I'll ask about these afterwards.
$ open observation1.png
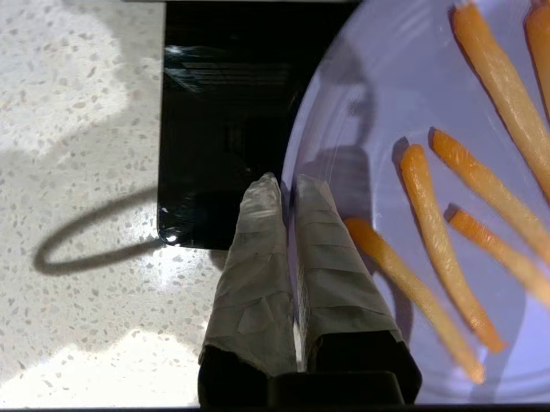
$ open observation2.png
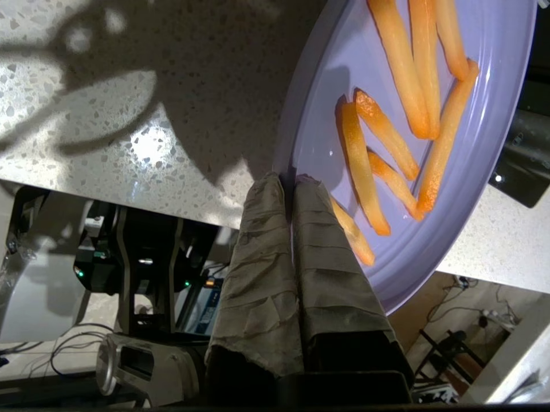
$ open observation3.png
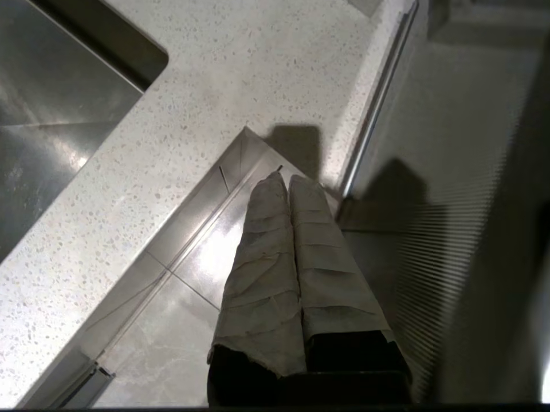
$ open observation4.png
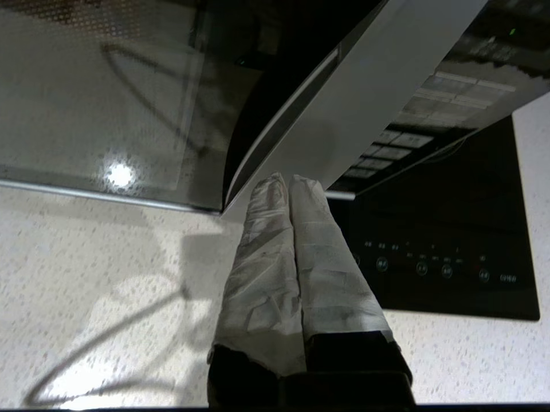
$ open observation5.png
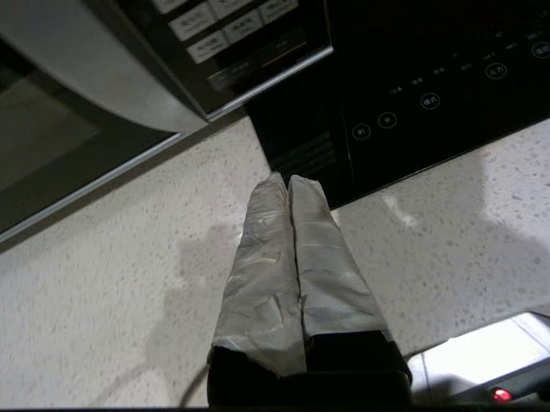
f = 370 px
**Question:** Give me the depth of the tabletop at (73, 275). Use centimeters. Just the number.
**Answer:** 30.2

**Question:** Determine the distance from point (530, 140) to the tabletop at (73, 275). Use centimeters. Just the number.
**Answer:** 35.2

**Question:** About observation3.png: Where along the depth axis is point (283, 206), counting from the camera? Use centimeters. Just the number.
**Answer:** 11.1

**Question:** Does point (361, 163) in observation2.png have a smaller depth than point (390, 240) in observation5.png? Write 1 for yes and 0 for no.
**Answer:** 1

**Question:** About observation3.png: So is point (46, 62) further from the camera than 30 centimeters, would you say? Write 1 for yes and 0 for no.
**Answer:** 1

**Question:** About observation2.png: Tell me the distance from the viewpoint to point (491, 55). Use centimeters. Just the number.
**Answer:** 21.5

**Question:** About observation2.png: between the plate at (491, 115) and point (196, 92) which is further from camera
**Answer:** plate at (491, 115)

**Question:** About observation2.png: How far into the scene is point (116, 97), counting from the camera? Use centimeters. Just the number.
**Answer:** 16.3

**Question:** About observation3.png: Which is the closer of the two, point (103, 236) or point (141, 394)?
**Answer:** point (103, 236)

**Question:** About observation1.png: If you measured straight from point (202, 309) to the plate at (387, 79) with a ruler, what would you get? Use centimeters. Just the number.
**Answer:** 13.0

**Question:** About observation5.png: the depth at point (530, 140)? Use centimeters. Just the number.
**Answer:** 25.1

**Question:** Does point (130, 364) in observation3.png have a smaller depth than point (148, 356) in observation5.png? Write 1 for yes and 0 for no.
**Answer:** 0

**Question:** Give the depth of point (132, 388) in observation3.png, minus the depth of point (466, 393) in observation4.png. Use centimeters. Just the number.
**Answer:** 78.2

